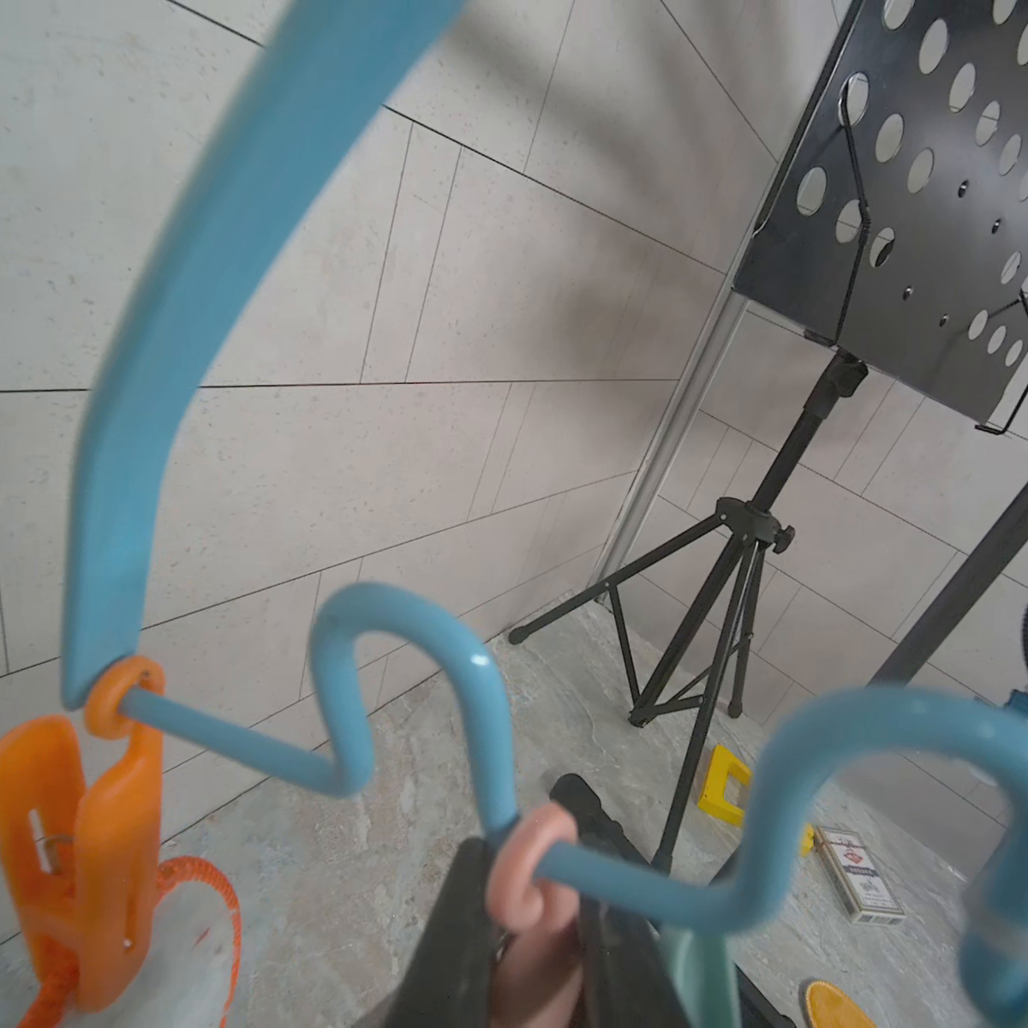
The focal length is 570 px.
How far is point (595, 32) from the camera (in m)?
0.343
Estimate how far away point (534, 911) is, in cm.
7.3
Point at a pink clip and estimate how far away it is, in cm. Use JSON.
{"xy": [532, 983], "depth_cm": 6.3}
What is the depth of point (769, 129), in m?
0.584
